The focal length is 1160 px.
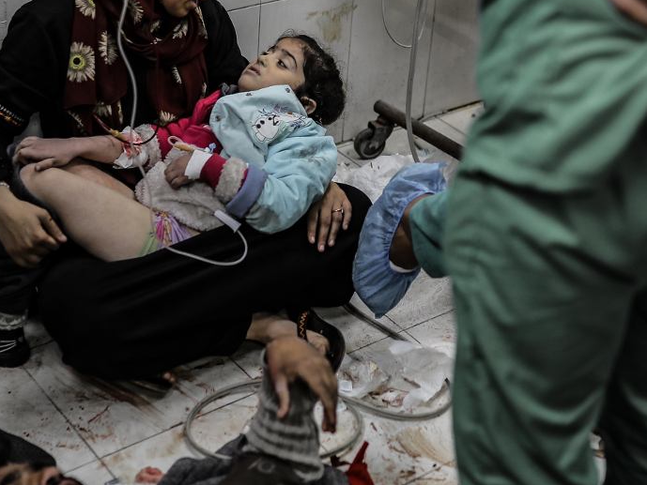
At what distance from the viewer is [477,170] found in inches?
40.7

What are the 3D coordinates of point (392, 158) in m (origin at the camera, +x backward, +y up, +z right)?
(-2.74, 0.20, 0.16)

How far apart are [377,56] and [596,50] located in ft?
6.27

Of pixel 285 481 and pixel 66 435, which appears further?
pixel 66 435

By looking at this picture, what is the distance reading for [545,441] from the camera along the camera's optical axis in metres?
1.11

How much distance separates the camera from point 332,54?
2.64 m

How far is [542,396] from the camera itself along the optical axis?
109 cm

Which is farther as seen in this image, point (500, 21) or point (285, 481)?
point (285, 481)

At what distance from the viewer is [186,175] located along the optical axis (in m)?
2.00

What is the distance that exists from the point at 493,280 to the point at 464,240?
5 cm

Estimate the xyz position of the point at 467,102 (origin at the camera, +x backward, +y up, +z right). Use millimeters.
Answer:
(-3106, 377, 388)

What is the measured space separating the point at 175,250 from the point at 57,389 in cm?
32

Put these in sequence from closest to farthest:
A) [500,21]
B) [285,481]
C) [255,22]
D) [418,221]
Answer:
[500,21], [285,481], [418,221], [255,22]

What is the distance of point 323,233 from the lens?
82.9 inches

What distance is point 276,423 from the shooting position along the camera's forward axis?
1561mm

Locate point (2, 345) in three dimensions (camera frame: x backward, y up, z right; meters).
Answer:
(-2.06, -0.18, -0.56)

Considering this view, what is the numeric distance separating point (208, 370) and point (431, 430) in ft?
1.36

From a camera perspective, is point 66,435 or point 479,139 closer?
point 479,139

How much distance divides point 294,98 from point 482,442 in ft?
3.70

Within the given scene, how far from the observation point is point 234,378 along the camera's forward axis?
2.08m

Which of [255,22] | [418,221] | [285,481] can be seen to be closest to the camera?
[285,481]

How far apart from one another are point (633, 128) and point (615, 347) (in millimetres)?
252

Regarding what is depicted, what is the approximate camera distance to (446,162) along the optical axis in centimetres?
280
